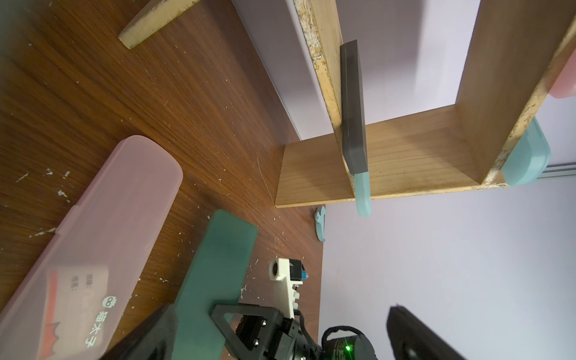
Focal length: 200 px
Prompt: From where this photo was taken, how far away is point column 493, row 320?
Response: About 61.2 centimetres.

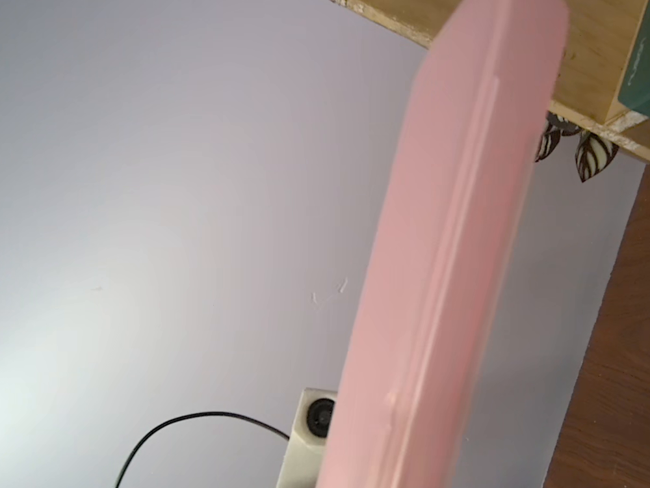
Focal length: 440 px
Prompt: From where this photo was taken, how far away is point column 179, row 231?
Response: About 61.4 centimetres.

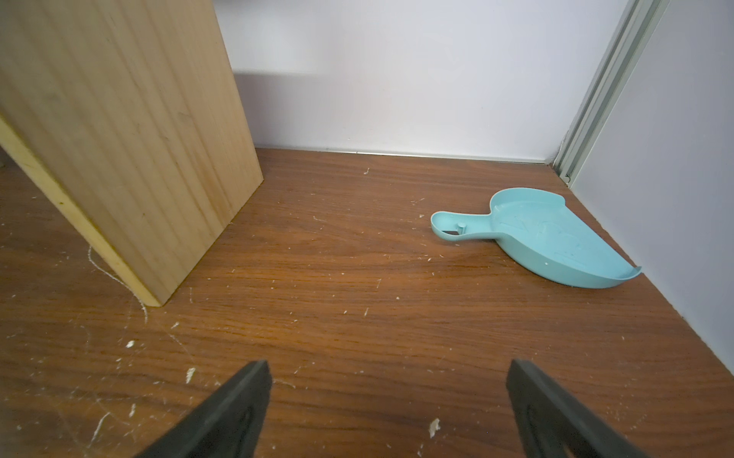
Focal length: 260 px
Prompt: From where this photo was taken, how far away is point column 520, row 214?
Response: About 30.7 centimetres.

